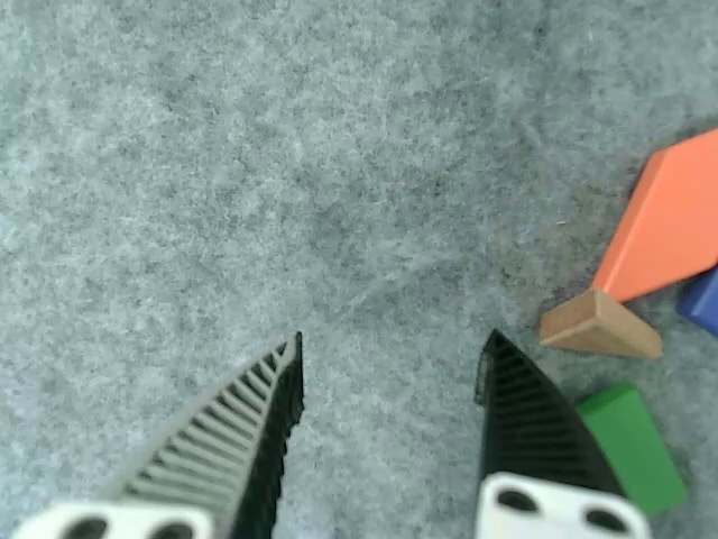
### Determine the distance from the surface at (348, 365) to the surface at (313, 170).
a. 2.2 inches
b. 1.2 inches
a

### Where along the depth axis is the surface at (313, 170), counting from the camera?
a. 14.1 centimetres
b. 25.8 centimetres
a

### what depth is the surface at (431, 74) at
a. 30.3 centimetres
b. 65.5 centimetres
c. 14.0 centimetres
c

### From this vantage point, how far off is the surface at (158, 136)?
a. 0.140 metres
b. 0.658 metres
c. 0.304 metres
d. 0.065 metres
a

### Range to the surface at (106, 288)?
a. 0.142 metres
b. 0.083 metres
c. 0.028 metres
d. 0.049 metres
a

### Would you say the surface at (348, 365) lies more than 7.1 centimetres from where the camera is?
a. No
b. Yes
b

